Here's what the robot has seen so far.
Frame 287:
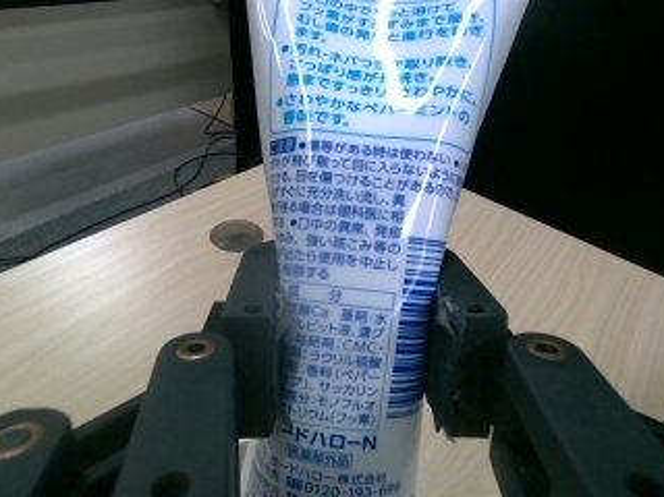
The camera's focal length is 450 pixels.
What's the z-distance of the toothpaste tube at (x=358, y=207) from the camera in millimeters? 77 mm
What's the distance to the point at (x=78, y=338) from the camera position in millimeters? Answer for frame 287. 298 mm
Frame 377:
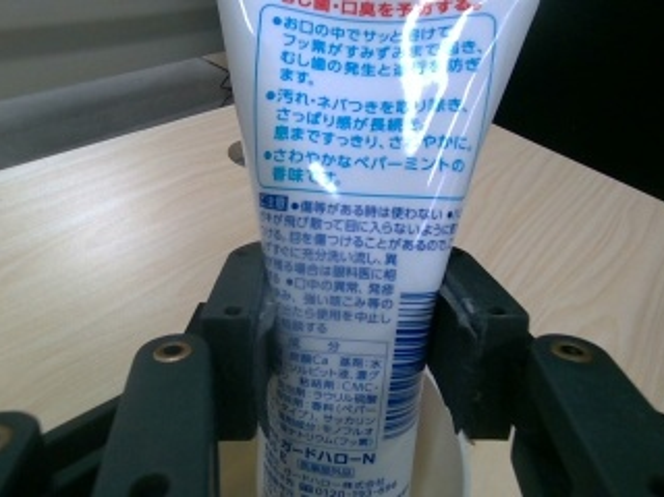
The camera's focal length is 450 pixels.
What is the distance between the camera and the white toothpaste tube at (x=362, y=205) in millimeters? 74 mm
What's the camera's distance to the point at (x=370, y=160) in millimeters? 73 mm
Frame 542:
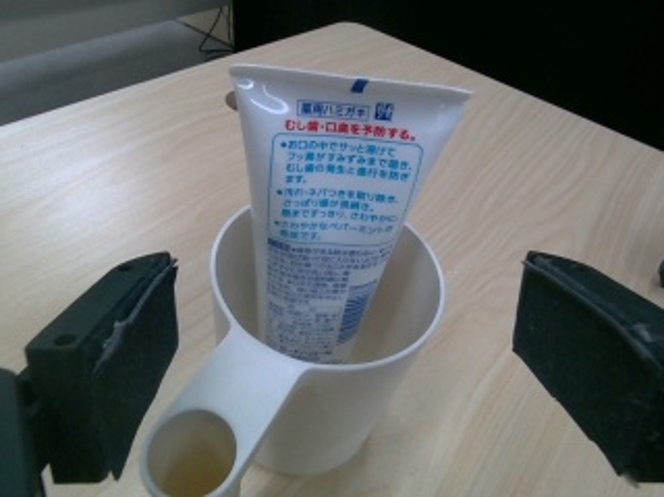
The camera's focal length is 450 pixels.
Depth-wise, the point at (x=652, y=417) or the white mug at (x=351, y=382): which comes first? the point at (x=652, y=417)
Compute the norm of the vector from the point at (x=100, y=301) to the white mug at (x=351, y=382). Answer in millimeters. 73 mm
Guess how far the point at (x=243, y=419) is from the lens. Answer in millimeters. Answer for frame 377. 74 mm
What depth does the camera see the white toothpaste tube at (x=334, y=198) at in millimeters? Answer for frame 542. 132 mm
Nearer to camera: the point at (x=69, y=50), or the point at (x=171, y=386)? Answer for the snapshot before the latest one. the point at (x=171, y=386)
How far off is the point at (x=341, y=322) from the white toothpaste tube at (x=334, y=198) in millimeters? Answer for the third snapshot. 50 mm
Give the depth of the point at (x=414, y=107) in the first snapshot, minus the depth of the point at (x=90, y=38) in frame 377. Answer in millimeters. -1205 mm
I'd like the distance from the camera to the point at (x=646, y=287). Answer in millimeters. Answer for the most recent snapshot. 311 mm
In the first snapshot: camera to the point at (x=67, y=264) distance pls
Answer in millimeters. 353 mm
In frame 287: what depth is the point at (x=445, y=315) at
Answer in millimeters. 82 mm
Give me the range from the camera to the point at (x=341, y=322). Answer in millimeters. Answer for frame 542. 160 mm
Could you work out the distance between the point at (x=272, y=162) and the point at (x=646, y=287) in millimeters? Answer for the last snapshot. 298 mm
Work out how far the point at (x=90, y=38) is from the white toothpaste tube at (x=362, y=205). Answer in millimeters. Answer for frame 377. 1536 mm
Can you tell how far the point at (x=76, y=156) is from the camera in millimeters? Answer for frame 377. 334 mm
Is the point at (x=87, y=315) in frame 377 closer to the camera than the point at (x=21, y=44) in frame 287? yep
